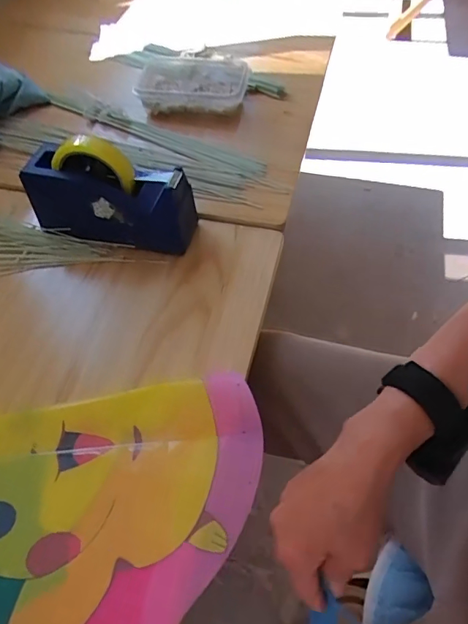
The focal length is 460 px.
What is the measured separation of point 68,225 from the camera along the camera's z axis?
23.70 inches

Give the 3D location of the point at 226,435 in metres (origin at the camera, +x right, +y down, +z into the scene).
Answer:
(-0.007, 0.121, 0.453)

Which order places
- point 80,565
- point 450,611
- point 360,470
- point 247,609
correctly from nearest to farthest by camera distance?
point 360,470 < point 450,611 < point 80,565 < point 247,609

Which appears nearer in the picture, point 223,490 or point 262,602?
point 223,490

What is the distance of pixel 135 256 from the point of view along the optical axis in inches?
23.54

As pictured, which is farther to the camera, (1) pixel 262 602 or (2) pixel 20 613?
(1) pixel 262 602

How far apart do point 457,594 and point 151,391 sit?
1.015 ft

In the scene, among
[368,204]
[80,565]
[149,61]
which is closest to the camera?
[80,565]

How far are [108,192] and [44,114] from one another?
1.163 ft

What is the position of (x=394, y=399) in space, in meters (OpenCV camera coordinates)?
(0.114, 0.062, 0.331)

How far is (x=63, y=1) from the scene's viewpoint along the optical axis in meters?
1.005

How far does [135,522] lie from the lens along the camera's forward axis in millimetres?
412

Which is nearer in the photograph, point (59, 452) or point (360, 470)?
point (360, 470)

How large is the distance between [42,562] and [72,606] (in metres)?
0.045

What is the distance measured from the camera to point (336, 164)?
1485 mm

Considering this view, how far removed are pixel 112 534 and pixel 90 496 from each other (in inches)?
1.60

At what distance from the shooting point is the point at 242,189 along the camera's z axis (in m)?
0.660

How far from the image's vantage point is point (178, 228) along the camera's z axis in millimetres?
579

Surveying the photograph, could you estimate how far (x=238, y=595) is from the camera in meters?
0.784

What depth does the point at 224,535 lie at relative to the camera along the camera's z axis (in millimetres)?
402

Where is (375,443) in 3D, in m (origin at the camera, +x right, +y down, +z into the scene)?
(0.096, 0.089, 0.316)

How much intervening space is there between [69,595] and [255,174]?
547 millimetres

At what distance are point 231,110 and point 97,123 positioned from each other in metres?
0.227
